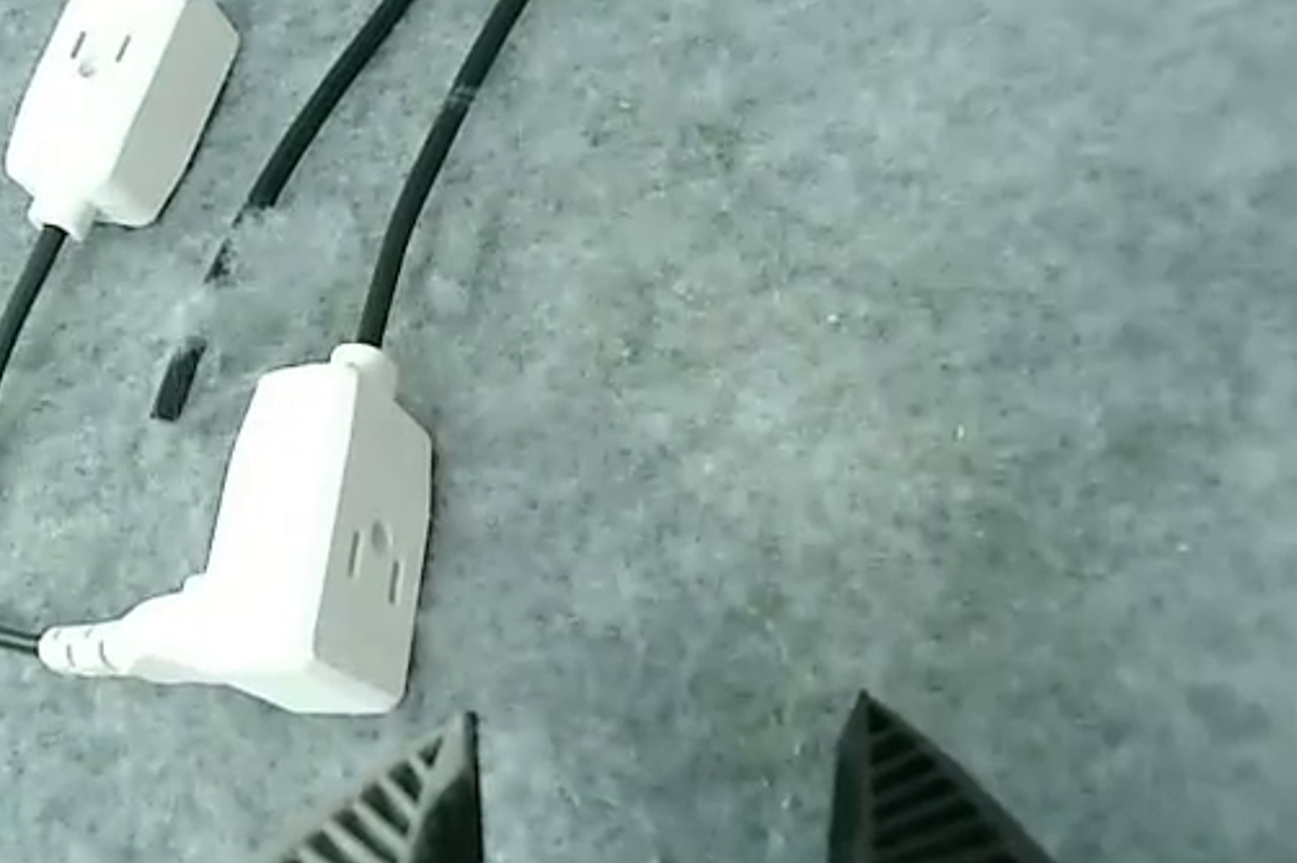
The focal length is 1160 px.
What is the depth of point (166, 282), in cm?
23.4
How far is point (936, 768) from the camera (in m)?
0.11
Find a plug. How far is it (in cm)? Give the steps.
Position in the image: (140, 52)
Endpoints: (37, 66), (199, 139)
Size in pixels = sqrt((199 - 37)^2 + (139 - 66)^2) = 178 px
True size: about 3.5 cm
Depth = focal length * true size / size in pixels = 1160 * 3.5 / 178 = 22.8 cm
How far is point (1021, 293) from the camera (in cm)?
17.8
